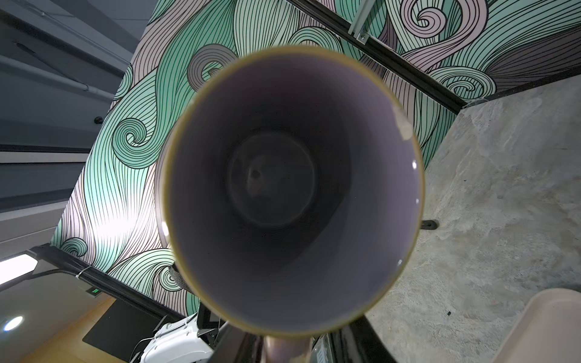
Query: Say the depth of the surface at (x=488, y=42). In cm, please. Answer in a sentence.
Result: Measured from the camera, the surface at (x=488, y=42) is 43.5 cm away.
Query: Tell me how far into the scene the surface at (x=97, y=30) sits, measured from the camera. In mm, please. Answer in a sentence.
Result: The surface at (x=97, y=30) has a depth from the camera of 1933 mm.
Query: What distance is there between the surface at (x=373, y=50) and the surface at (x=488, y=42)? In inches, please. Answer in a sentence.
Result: The distance separating the surface at (x=373, y=50) and the surface at (x=488, y=42) is roughly 10.7 in.
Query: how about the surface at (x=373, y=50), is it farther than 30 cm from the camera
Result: yep
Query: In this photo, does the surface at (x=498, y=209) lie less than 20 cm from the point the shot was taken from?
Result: nope
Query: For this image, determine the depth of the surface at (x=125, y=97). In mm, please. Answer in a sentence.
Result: Relative to the camera, the surface at (x=125, y=97) sits at a depth of 631 mm.
